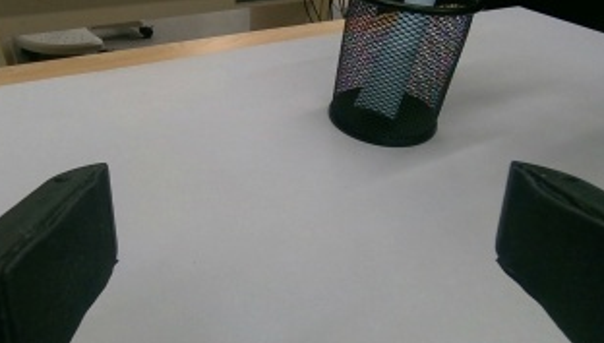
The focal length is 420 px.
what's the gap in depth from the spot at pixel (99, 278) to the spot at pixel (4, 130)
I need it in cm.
The spot at pixel (4, 130) is more remote from the camera than the spot at pixel (99, 278) by 19.3 centimeters.
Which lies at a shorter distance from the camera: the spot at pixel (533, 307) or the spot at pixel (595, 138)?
Comparing the spot at pixel (533, 307) with the spot at pixel (595, 138), the nearer to the camera is the spot at pixel (533, 307).
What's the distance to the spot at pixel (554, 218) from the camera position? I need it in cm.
Measured from the camera, the spot at pixel (554, 218) is 8.3 centimeters away.
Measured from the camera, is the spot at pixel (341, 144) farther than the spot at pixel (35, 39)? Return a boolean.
False
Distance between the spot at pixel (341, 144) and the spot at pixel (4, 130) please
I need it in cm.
The 3D distance between the spot at pixel (341, 144) and the spot at pixel (4, 130) comes to 24.0 centimeters.
